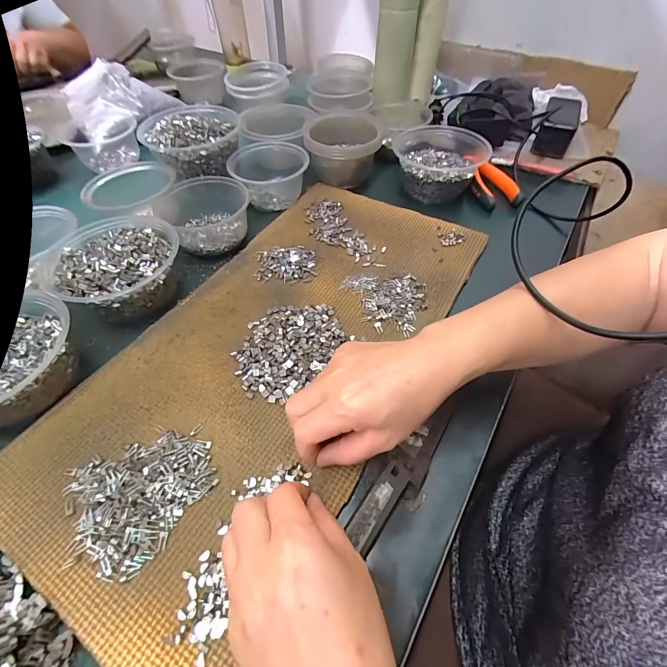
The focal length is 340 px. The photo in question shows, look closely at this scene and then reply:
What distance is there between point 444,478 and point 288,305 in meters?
0.229

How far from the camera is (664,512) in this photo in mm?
165

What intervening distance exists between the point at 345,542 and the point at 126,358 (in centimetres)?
27.4

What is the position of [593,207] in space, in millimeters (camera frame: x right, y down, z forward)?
(401, -194, 528)

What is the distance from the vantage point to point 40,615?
8.64 inches

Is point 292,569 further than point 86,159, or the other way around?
point 86,159

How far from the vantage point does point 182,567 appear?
0.773 feet

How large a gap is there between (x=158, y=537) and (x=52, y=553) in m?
0.074

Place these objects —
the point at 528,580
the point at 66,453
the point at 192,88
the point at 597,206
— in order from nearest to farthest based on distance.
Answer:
the point at 528,580
the point at 66,453
the point at 597,206
the point at 192,88

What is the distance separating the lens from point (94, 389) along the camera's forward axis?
32.0 cm

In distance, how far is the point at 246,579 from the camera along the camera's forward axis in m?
0.181

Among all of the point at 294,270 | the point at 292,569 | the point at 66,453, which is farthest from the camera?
the point at 294,270

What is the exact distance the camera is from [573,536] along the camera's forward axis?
200mm

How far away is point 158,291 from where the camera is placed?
1.213 ft

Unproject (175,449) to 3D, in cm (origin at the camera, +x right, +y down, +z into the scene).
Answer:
(-12.9, 9.5, 28.0)

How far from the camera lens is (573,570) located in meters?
0.177

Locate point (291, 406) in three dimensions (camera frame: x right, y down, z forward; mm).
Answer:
(-31, 55, 255)

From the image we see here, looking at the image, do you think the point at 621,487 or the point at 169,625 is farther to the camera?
the point at 169,625

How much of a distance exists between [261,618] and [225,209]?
0.524m

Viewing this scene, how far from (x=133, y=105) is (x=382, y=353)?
0.674 meters

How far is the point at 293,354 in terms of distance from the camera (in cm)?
33.2

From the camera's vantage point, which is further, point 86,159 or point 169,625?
point 86,159

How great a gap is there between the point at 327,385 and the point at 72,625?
0.727 ft
